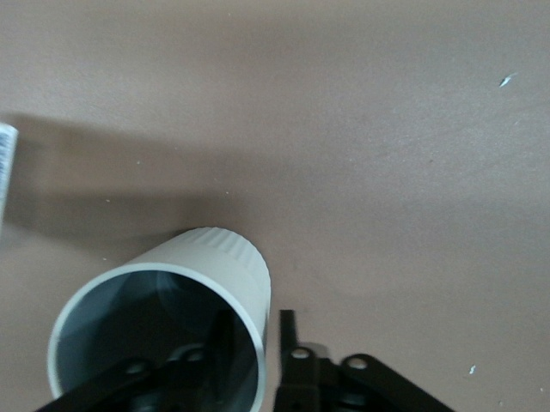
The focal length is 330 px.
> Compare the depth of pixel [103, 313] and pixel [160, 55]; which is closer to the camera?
pixel [103, 313]
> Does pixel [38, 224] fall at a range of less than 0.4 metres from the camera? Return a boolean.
true
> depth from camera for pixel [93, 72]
0.21 metres
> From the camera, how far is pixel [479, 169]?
0.21 metres
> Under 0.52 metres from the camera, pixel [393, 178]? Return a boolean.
true
